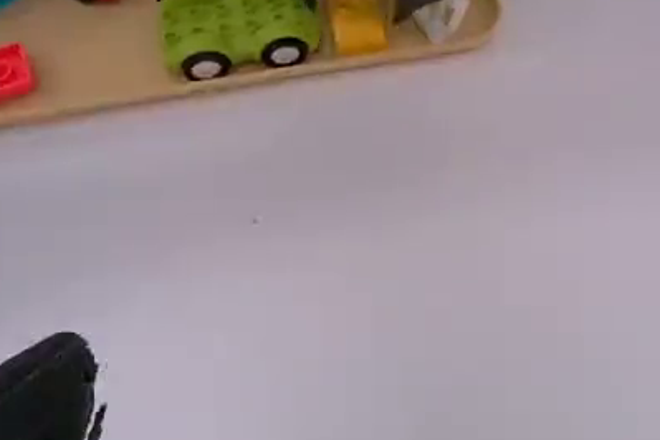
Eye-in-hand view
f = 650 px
Straight-line range from the fingertips to the small yellow block seen at (353, 4): 35 cm.
